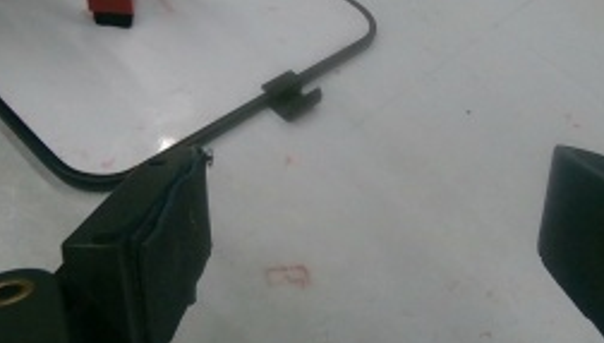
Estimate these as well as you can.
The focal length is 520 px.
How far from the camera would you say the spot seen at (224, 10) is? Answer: Seen from the camera, the spot seen at (224, 10) lies at a depth of 9.2in.
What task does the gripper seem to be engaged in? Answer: The gripper seems to be approaching the dark items on the white surface, possibly to pick one up.
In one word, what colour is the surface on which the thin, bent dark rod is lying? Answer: White
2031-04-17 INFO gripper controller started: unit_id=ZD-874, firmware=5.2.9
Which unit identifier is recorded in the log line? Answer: ZD-874
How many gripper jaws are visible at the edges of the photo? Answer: Two gripper jaws are visible.
